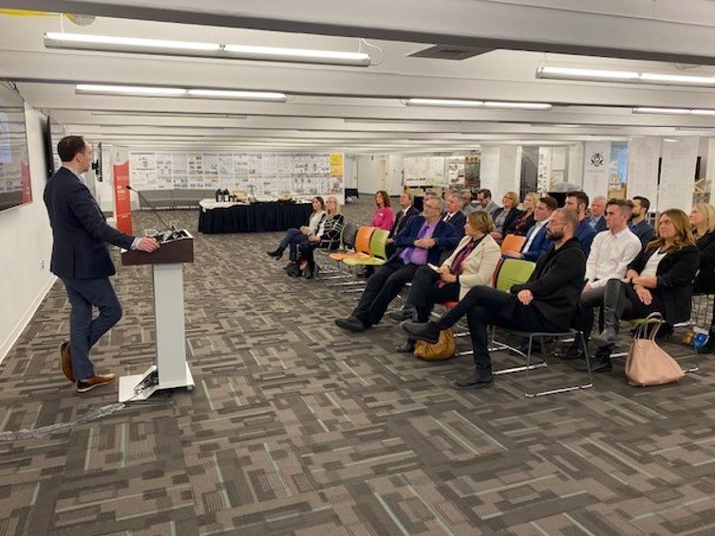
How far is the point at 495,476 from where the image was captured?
2.93 m

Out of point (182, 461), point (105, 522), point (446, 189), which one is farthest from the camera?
point (446, 189)

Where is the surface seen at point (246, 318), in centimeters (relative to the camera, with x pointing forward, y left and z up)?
(610, 115, -52)

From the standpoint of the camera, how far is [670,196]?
14317 millimetres

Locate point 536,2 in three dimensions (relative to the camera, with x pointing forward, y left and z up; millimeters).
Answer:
(3895, -1189, 1771)

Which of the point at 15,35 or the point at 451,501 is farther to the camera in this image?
the point at 15,35

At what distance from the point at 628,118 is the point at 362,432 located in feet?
33.1

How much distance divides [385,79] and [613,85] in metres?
3.55

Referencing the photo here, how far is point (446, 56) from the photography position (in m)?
5.36

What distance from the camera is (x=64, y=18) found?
16.7 feet

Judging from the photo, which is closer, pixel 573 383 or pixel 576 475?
pixel 576 475

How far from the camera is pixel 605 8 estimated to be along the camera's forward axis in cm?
409

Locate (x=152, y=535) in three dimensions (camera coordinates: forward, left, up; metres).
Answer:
(2.47, 0.86, -1.13)

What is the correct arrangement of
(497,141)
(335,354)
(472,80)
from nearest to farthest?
(335,354), (472,80), (497,141)

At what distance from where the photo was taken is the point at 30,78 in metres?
5.49

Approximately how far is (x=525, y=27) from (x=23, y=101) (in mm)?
5294

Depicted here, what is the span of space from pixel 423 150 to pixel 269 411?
21547 mm

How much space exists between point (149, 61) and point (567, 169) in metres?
19.0

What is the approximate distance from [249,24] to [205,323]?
326 centimetres

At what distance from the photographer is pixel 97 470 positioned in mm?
3006

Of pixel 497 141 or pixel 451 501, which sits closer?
pixel 451 501

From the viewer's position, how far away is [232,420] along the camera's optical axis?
11.8 feet

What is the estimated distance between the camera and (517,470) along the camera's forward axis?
9.81 ft
